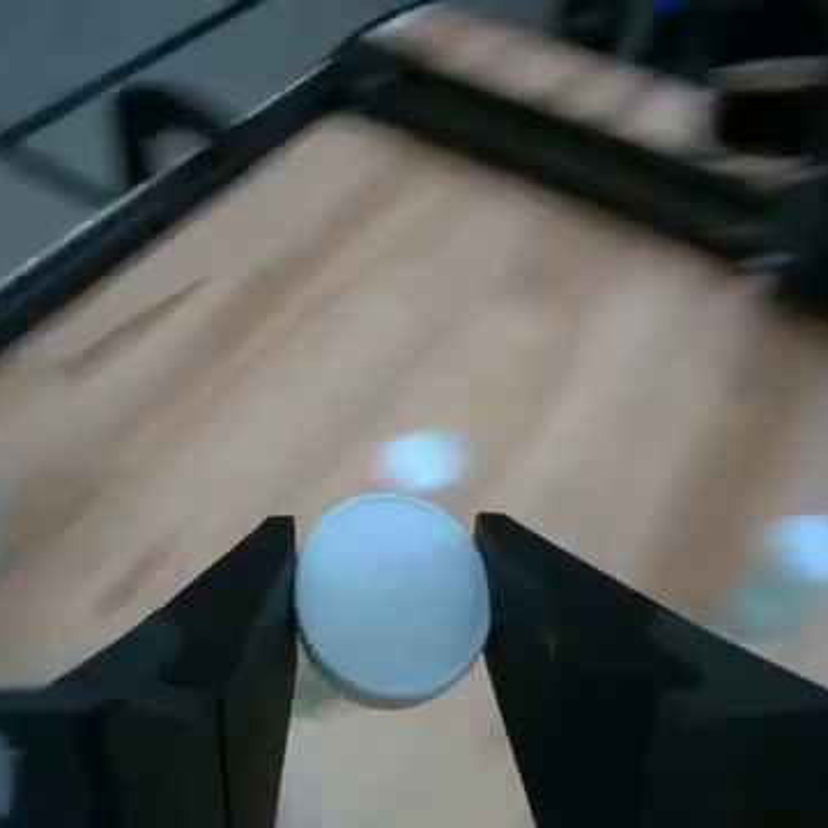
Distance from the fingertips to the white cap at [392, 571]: 1.5 cm.
